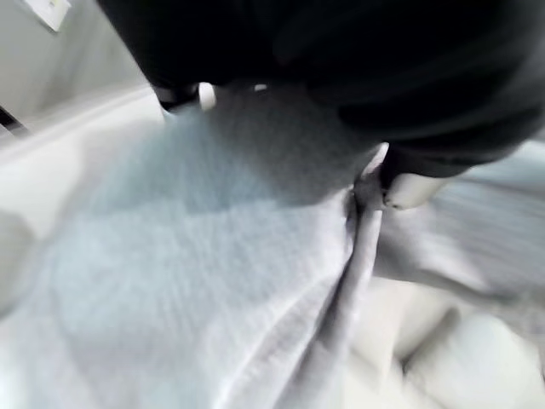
How far does the spot at <204, 99> lie from the point of view of this shot?
125 mm
Camera distance of the spot at <83, 323>?
91 mm
Measure the straight-line distance from the spot at <319, 361> to the spot at <299, 93>.
112 mm
Please verify whether the lens is less than 60 mm from the spot at <319, 361>. Yes or no?
no
What's the depth of the spot at <259, 141> in this frame?
108 mm
Need depth of the spot at <299, 93> from the camera.
98 mm
How much distance lies between the spot at <83, 323> and the spot at <261, 100>, point to point?
102 mm
What depth does the camera see the spot at <34, 195> at?
172 mm
